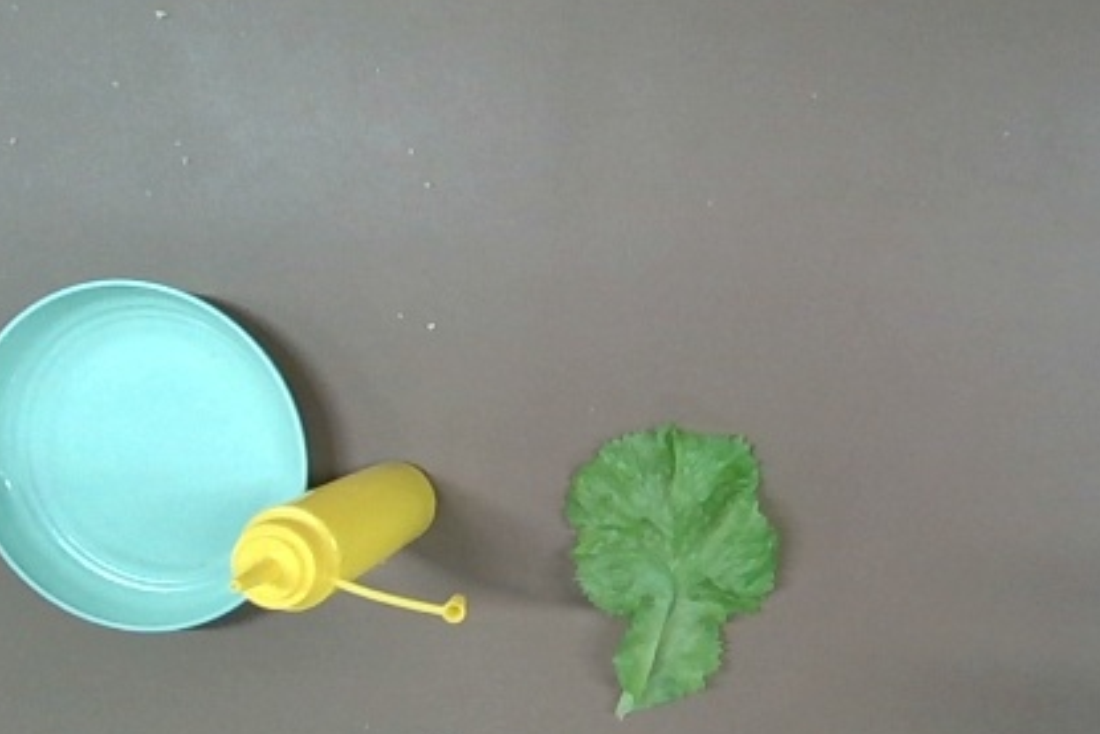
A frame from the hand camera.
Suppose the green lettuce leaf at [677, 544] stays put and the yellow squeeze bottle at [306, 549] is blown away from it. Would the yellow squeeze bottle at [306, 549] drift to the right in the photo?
no
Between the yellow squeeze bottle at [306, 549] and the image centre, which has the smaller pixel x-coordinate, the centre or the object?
the object
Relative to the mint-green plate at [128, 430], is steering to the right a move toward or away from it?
away from
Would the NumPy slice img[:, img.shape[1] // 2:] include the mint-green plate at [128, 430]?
no
